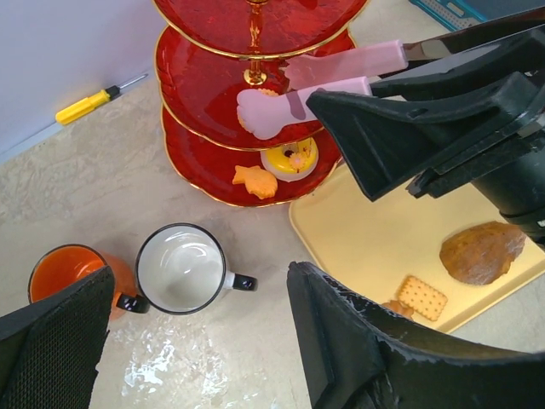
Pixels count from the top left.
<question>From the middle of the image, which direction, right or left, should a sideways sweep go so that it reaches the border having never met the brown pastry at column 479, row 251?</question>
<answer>Left.</answer>
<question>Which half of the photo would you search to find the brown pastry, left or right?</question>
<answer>Right.</answer>
